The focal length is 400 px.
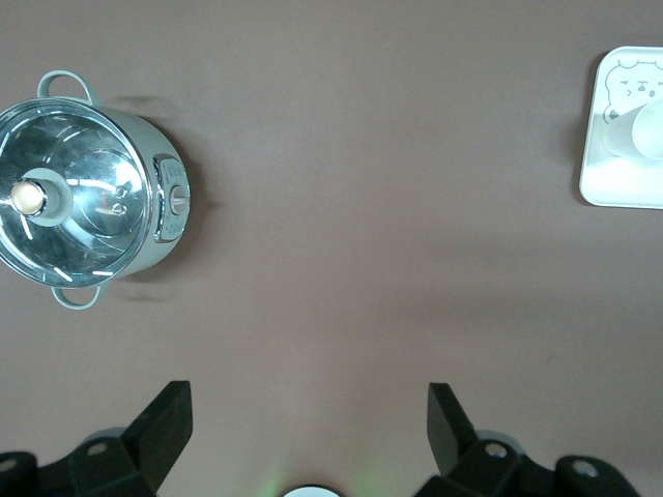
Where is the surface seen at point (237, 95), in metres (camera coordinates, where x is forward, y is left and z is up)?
(0.605, 0.147, 0.238)

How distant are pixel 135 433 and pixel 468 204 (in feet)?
1.884

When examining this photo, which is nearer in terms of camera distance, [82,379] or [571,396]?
[571,396]

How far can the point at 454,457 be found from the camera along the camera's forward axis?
0.117 metres

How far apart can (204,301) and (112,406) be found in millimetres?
264

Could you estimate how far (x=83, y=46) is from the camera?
0.606m

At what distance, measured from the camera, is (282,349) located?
26.27 inches

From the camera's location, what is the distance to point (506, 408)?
0.661m

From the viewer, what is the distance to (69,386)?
70.1 cm

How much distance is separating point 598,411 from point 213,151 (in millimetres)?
748

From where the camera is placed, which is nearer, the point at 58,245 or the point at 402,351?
the point at 58,245

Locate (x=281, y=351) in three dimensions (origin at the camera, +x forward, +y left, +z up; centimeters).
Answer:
(66.8, 8.9, -16.4)

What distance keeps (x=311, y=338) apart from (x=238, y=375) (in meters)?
0.143

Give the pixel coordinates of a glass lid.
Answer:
[88, 192]

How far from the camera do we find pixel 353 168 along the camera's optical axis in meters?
0.613

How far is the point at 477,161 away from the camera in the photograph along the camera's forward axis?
1.970 ft

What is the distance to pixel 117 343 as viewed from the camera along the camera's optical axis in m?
0.682

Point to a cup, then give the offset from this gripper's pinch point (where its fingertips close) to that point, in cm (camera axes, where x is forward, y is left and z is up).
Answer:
(635, 133), offset (34.7, -39.7, 21.7)
